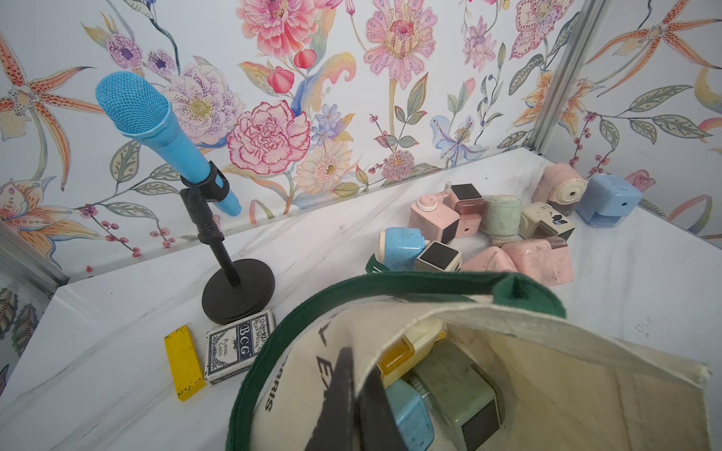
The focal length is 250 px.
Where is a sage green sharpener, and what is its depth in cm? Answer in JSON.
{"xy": [457, 394], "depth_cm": 23.9}
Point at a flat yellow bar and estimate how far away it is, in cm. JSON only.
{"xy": [184, 363], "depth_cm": 32.9}
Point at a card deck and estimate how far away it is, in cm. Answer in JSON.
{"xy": [237, 344], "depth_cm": 33.9}
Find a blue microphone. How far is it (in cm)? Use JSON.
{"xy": [156, 128], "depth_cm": 22.8}
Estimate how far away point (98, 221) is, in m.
0.449
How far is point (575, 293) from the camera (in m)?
0.393
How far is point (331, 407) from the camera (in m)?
0.068
